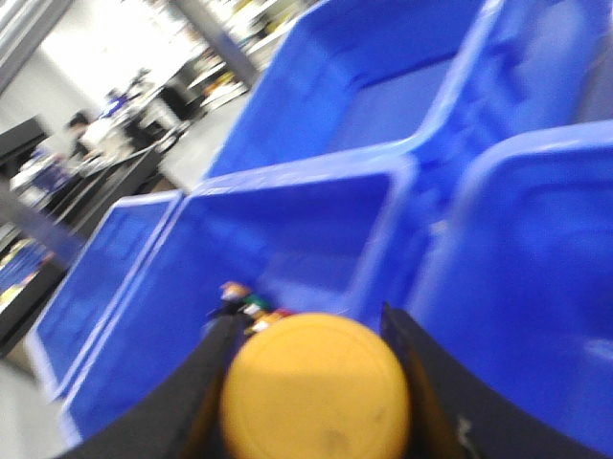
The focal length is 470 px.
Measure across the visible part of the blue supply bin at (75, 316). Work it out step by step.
Real span ≈ 34.0 cm
Edges: (39, 377), (146, 196)
Span in the image = √((146 − 39)² + (377 − 196)²) = 210 px
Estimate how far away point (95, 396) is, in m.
0.580
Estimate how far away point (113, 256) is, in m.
1.052
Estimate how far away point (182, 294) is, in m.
0.647
